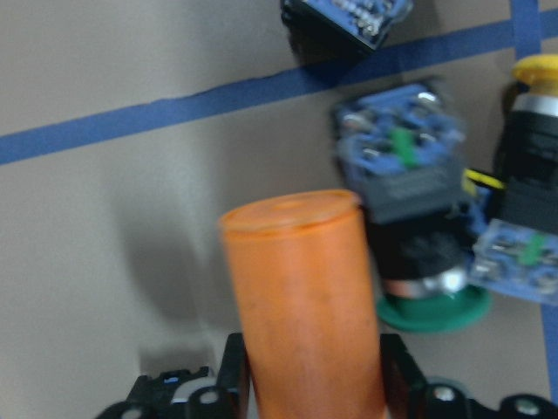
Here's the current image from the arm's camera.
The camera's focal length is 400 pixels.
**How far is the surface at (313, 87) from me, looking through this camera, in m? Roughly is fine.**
0.15 m

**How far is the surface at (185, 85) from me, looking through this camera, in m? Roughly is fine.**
0.15 m

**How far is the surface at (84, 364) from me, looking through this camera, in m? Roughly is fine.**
0.17 m

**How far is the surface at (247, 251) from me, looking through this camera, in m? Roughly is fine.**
0.12 m

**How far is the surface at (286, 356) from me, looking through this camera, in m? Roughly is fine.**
0.12 m

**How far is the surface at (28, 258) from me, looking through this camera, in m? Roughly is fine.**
0.16 m

